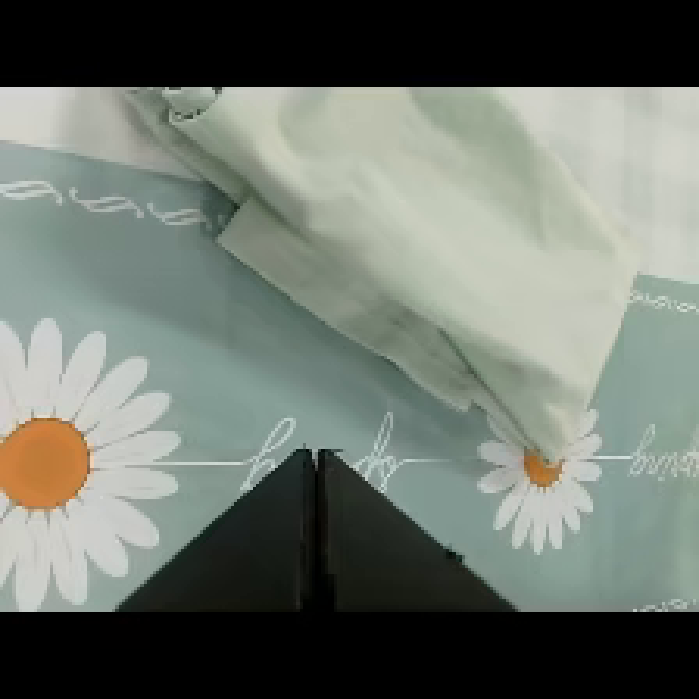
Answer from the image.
Prompt: What's the depth of the surface at (625, 344) in this frame?
a: 108.3cm
b: 224.8cm
c: 52.2cm
Response: c

Prompt: Is it more than 110cm from the camera to the surface at (650, 276)?
a: Yes
b: No
Response: b

Prompt: Check whether the distance from the camera to the surface at (176, 332) is below 24cm.
a: No
b: Yes
Response: a

